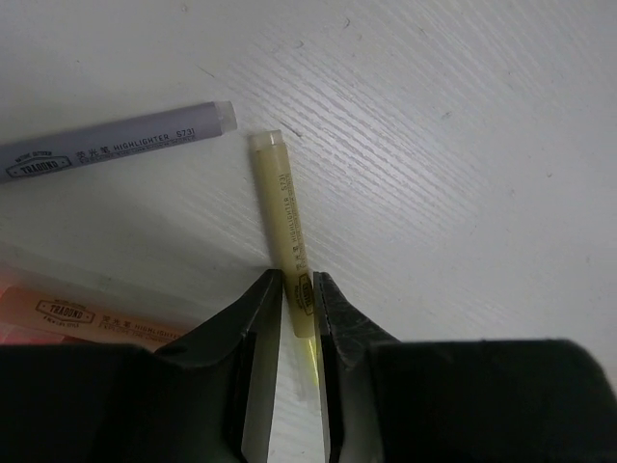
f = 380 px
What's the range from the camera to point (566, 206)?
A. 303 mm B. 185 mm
B
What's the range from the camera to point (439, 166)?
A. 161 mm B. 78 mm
A
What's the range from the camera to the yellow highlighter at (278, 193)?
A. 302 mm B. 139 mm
B
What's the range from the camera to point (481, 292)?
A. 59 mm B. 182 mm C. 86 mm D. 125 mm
B
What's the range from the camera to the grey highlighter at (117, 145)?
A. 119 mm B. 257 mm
A
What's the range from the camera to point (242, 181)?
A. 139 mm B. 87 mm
A
